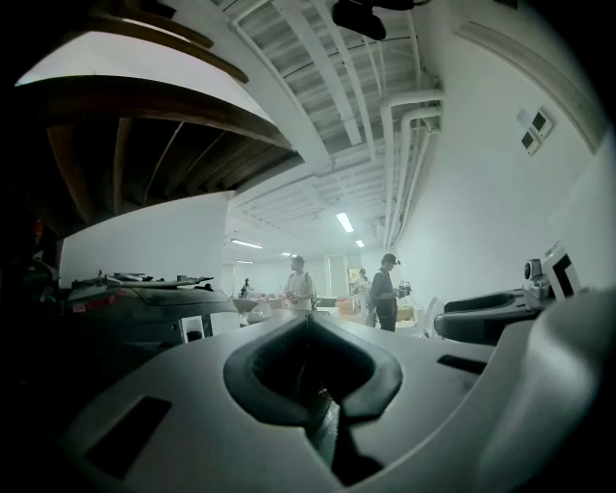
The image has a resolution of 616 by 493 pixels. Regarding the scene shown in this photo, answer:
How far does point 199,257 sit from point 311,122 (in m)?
2.012

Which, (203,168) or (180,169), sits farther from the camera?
(203,168)

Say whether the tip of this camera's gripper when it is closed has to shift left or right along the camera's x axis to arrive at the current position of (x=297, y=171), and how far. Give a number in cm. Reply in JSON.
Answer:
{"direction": "left", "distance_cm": 11.0}

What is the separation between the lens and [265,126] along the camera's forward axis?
0.935 m

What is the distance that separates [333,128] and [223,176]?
1377 millimetres

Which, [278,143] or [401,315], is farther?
[401,315]

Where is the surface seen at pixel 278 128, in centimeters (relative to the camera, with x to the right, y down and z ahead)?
(-24.9, -106.2, 110.8)

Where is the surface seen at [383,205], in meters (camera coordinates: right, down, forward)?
(1.843, -0.931, 3.154)

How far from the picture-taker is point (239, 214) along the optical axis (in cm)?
307.3

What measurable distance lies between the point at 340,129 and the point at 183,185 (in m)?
1.900

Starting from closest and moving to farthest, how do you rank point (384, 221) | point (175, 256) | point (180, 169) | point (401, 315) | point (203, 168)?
1. point (180, 169)
2. point (203, 168)
3. point (175, 256)
4. point (401, 315)
5. point (384, 221)

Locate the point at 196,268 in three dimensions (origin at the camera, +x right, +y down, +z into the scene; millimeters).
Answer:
(-1412, 305, 1614)

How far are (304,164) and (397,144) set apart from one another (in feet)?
3.499

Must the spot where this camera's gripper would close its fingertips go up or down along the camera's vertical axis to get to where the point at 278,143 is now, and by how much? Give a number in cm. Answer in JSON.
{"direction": "up", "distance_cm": 93.8}

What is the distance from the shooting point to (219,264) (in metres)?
1.950

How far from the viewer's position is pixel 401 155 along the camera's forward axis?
1.292 m

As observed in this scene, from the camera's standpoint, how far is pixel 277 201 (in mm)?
2827

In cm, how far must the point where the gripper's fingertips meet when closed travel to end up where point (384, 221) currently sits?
434.2

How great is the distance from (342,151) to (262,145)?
86.8 centimetres

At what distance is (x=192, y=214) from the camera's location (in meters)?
1.579

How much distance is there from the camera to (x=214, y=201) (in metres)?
1.902

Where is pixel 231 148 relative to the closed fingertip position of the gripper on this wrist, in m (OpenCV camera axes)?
(-0.628, -0.854, 0.895)

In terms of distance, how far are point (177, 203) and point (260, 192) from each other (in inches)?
44.94

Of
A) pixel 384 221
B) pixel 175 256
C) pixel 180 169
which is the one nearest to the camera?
pixel 180 169

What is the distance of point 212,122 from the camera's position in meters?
0.540

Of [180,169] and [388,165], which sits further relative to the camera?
[388,165]

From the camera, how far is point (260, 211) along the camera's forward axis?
10.286 feet
